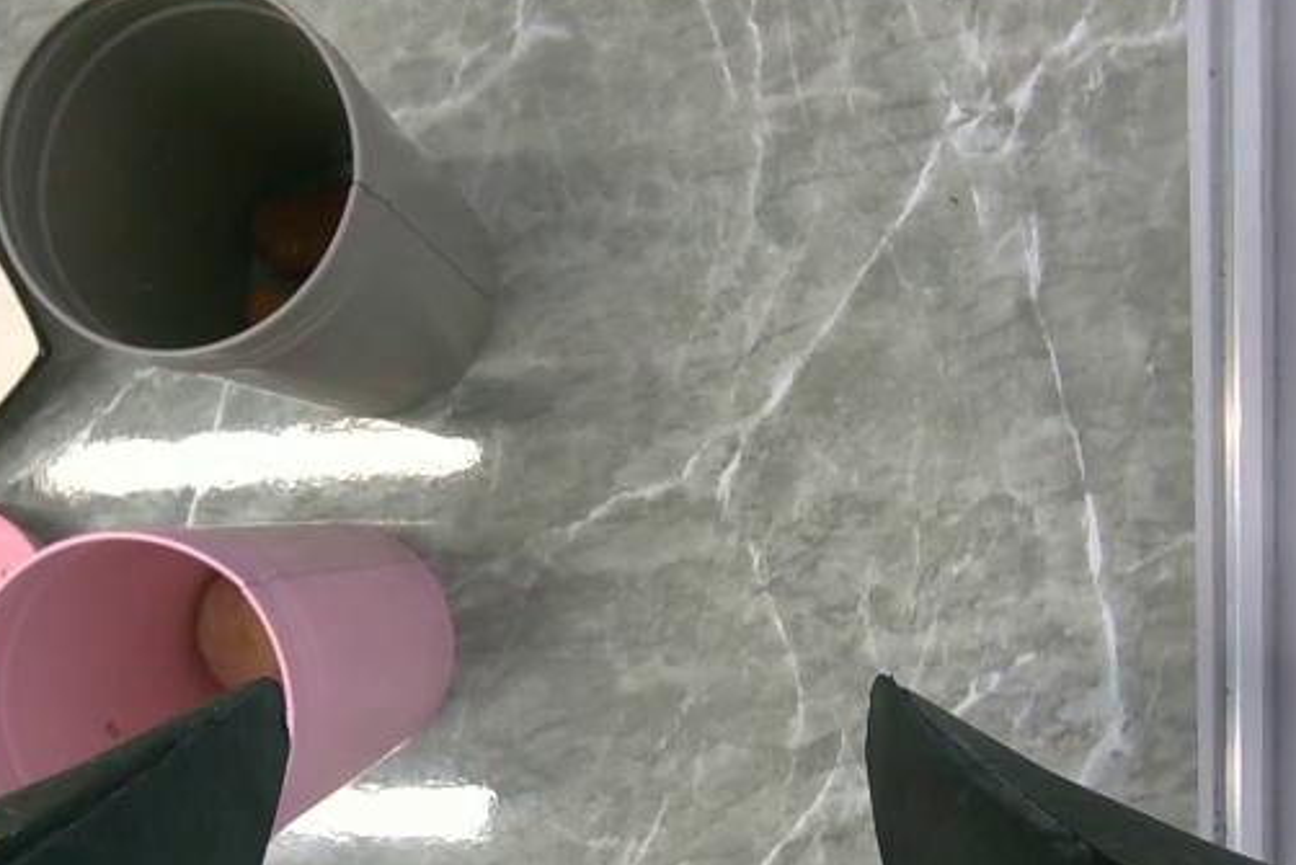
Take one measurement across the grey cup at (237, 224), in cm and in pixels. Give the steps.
True size ~ 17.0 cm
Edges: (46, 33), (417, 404)
Apparent size = sqrt((417 - 46)**2 + (404 - 33)**2) = 525 px
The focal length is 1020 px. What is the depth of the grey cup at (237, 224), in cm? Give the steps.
Depth = focal length * true size / apparent size = 1020 * 17.0 / 525 = 33.0 cm
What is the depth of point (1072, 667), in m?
0.398
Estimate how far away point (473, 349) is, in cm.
41.0
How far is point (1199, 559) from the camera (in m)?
0.391
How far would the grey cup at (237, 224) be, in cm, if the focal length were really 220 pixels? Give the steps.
Depth = focal length * true size / apparent size = 220 * 17.0 / 525 = 7.1 cm
